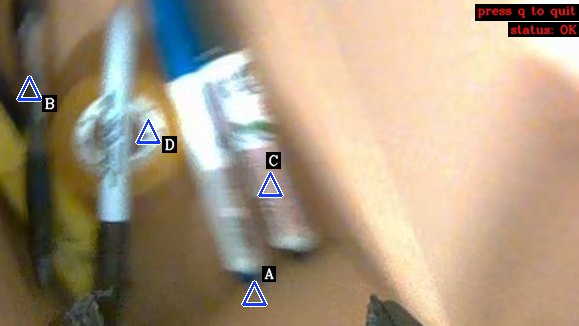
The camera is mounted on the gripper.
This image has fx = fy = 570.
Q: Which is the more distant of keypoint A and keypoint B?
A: keypoint A
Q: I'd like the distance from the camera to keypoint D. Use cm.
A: 24.1
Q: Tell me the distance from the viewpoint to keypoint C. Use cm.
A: 27.1
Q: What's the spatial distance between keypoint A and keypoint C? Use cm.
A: 5.2
